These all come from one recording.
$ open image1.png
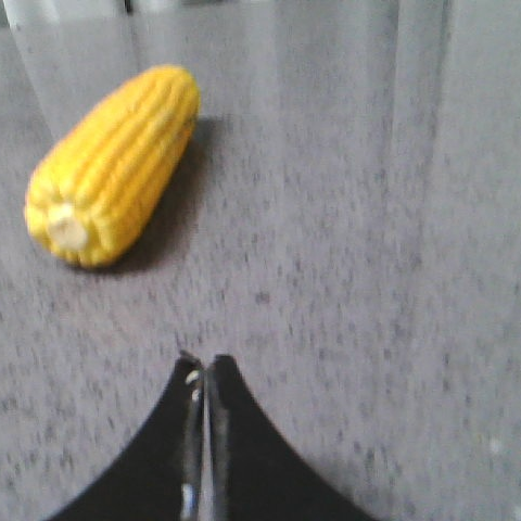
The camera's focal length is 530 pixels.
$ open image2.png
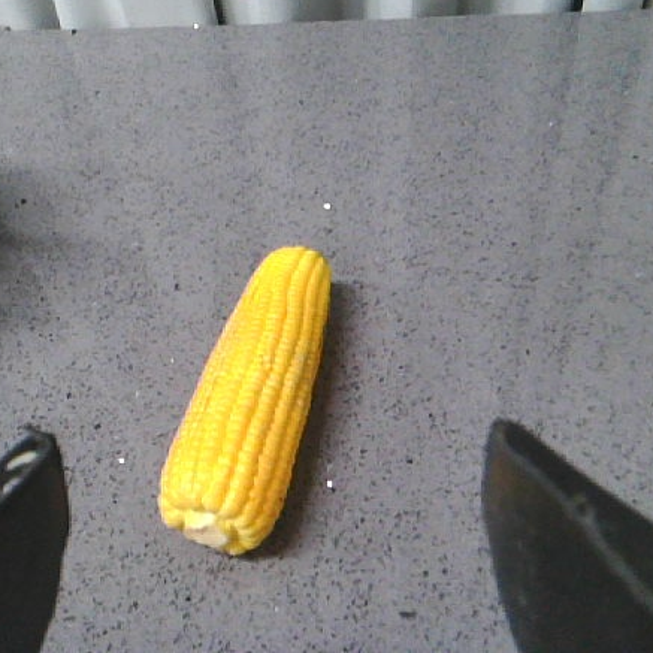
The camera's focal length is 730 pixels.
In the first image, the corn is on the left.
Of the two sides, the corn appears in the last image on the left.
